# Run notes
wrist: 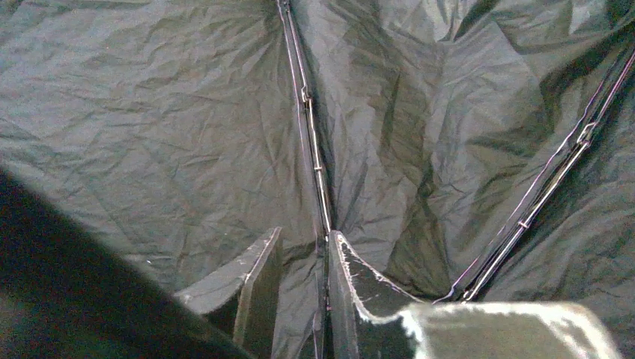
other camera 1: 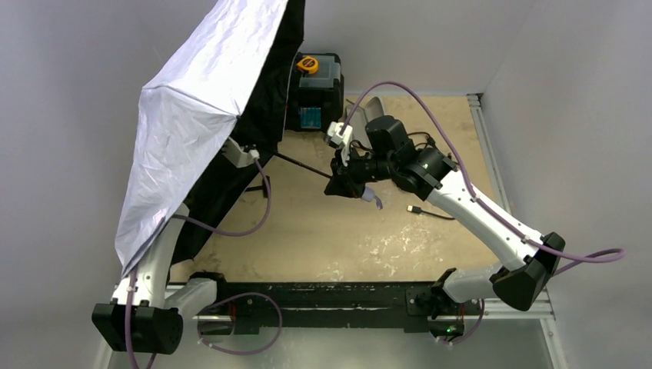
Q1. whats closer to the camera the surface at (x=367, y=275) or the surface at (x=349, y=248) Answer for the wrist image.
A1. surface at (x=367, y=275)

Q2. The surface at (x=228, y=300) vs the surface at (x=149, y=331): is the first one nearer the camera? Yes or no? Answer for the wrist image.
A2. No

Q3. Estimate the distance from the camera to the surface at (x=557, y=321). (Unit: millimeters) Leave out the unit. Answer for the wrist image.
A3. 32

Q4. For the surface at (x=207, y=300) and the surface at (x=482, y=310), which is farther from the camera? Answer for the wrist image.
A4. surface at (x=207, y=300)

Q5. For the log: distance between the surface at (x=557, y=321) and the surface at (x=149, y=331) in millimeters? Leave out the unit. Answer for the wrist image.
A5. 46

